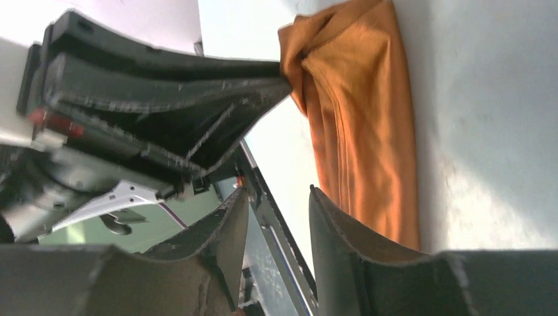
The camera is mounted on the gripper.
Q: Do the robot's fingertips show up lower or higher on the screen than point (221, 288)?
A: In the picture, the robot's fingertips appear higher than point (221, 288).
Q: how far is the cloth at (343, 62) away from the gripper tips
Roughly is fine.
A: Estimated at 8 cm.
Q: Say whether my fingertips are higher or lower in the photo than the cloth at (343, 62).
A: The fingertips are lower in the photo.
